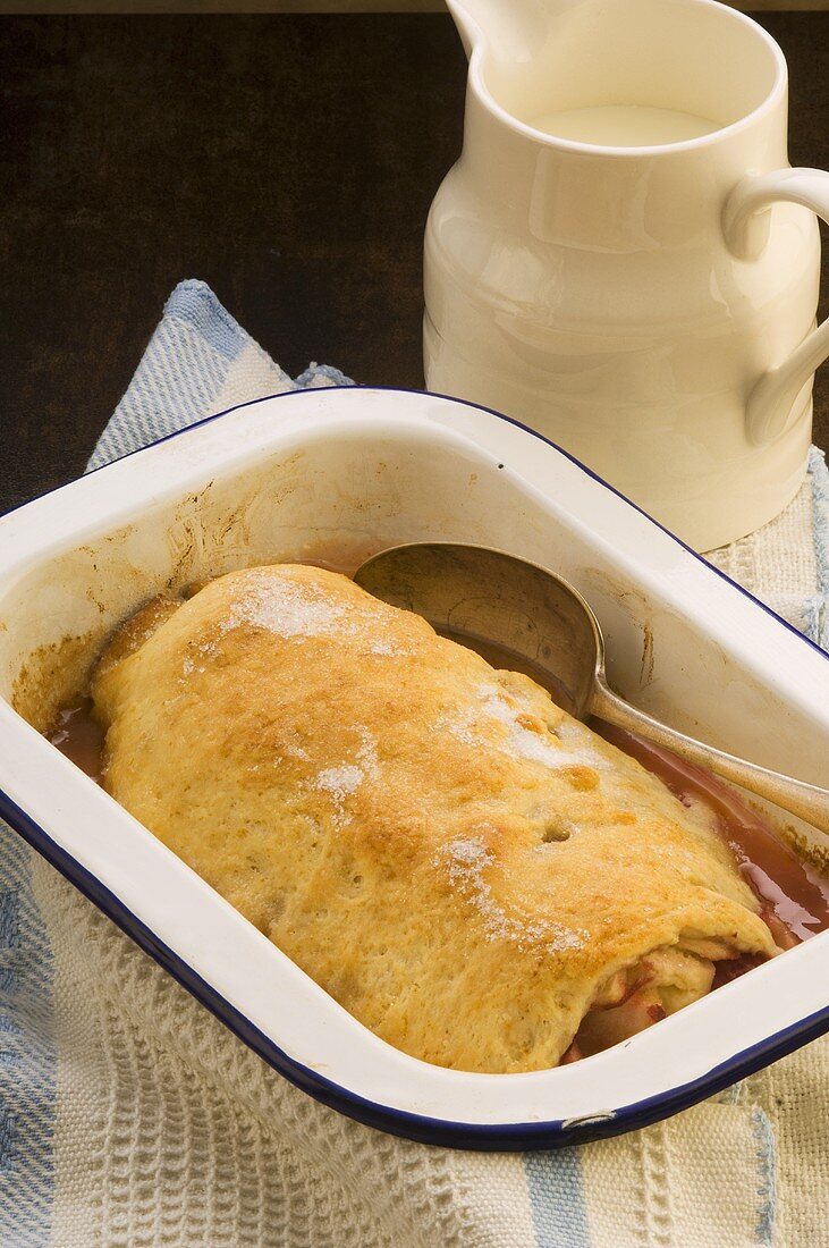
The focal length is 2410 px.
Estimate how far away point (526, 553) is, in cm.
74.1
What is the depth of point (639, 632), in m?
0.712
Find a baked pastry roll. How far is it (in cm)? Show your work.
Pixel: (416, 820)
Endpoints: (112, 646), (705, 989)
Size in pixels = √((705 − 112)² + (989 − 646)²) = 685 px
True size ≈ 18.5 cm
Depth = focal length × true size ÷ size in pixels = 2410 × 18.5 ÷ 685 = 65.1 cm
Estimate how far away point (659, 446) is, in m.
0.765
